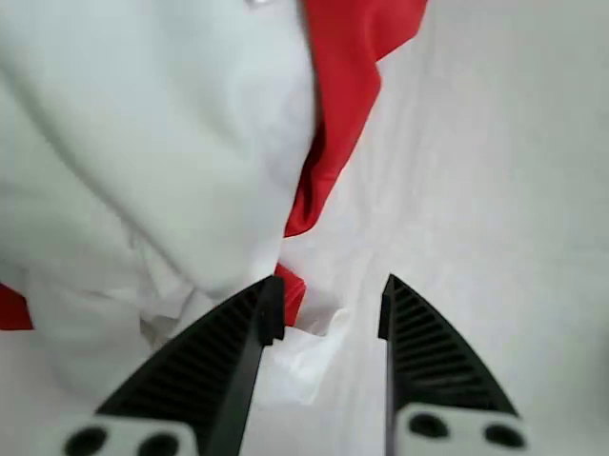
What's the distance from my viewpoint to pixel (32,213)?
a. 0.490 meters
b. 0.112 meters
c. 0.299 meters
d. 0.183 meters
b. 0.112 meters

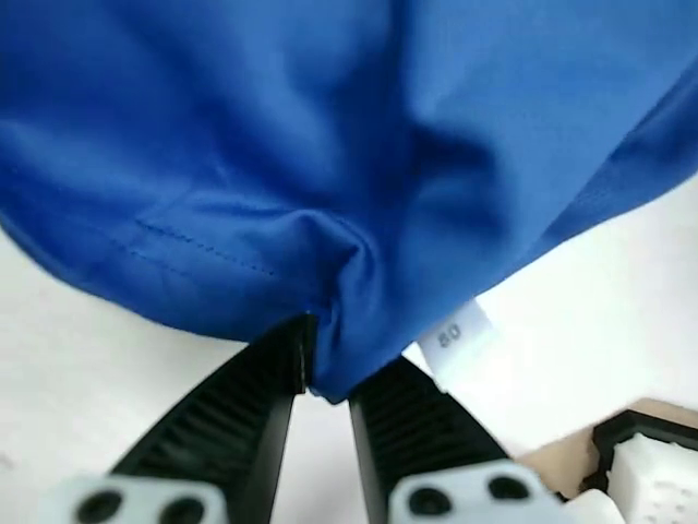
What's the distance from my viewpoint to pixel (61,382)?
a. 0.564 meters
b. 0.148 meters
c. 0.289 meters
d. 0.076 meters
b. 0.148 meters

